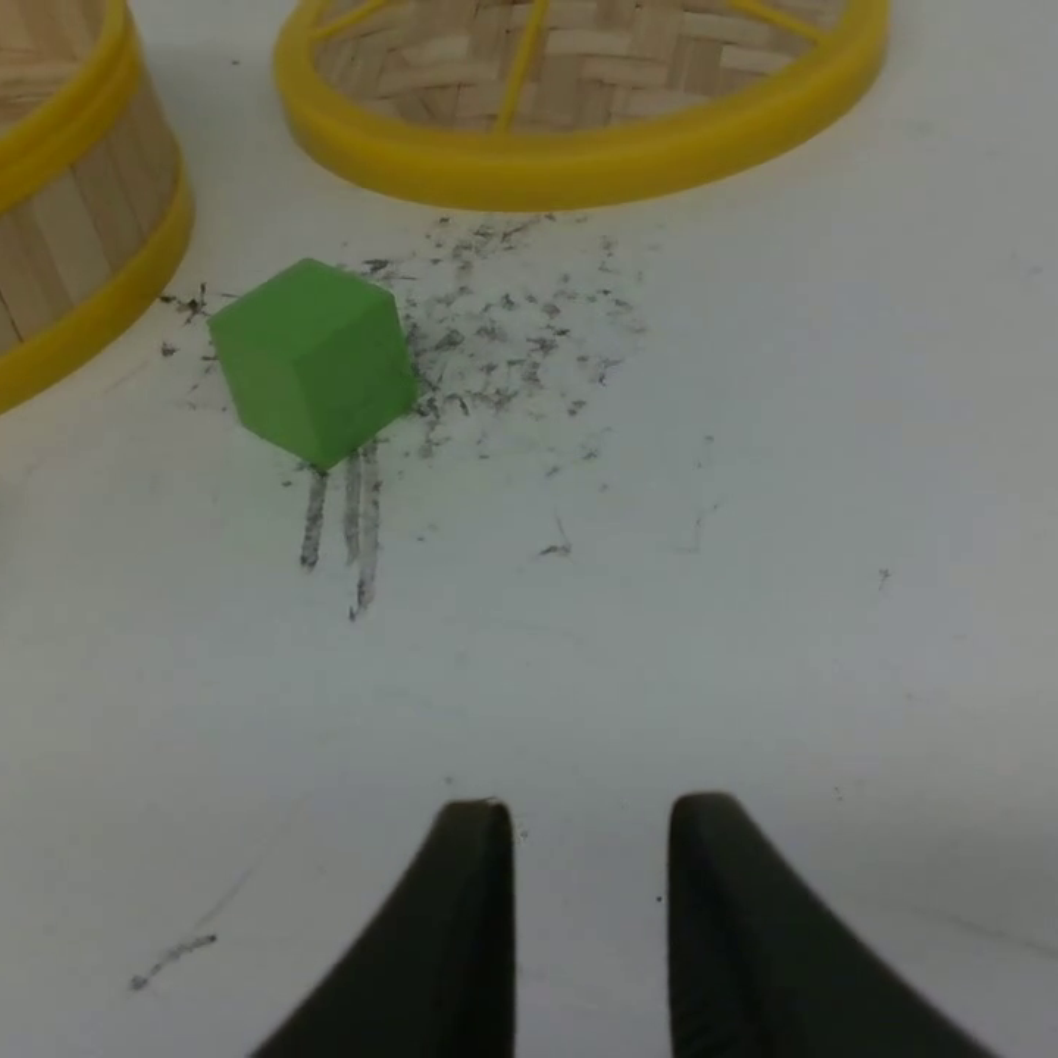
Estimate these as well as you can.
<question>Does hugging the left side of the frame give more or less clearance from the green cube located at (309, 332) than hugging the right side?</question>
<answer>less</answer>
<question>Which way should the wrist camera pan, left or right, to bring the green cube located at (309, 332) to the middle of the image?</question>
<answer>left</answer>
